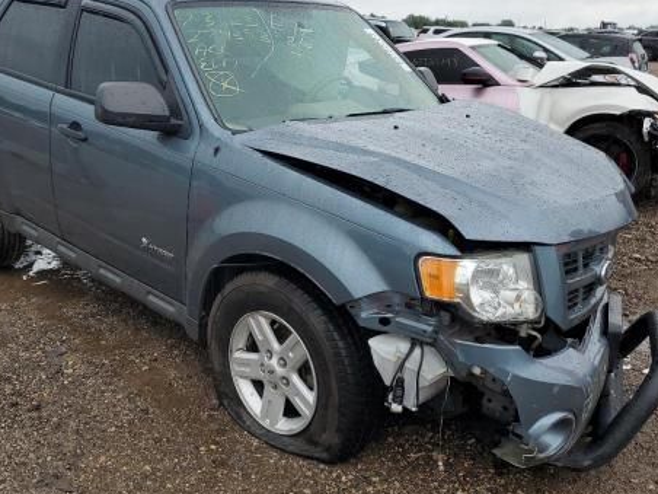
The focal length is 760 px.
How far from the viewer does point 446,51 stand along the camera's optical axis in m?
8.53

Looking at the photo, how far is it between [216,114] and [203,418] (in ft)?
4.46

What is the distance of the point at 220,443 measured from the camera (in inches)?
127

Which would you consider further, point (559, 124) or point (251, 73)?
point (559, 124)

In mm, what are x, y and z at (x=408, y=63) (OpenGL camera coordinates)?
(452, 1050, -4392)

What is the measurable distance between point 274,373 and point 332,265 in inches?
24.5

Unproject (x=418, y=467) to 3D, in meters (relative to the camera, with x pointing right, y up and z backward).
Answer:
(0.36, -0.89, -3.12)

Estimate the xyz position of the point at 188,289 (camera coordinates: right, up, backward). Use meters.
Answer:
(-0.62, -0.19, -3.36)

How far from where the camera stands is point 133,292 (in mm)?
3759

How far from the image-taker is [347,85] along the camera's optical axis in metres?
3.78

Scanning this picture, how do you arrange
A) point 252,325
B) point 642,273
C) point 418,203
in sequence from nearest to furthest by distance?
point 418,203 → point 252,325 → point 642,273

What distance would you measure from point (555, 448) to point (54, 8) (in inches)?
132

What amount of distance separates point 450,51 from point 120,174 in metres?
5.74

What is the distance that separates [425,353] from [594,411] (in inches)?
30.2

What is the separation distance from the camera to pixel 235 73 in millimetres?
3455

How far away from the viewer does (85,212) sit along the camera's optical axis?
3875mm

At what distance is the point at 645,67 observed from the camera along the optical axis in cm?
1854

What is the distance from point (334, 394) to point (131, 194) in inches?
55.5

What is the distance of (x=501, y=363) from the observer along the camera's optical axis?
8.43ft

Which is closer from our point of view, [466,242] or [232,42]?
[466,242]

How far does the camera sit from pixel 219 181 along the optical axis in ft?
10.3

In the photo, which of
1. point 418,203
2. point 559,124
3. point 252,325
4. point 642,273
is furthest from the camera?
point 559,124

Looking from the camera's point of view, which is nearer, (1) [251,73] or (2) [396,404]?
(2) [396,404]
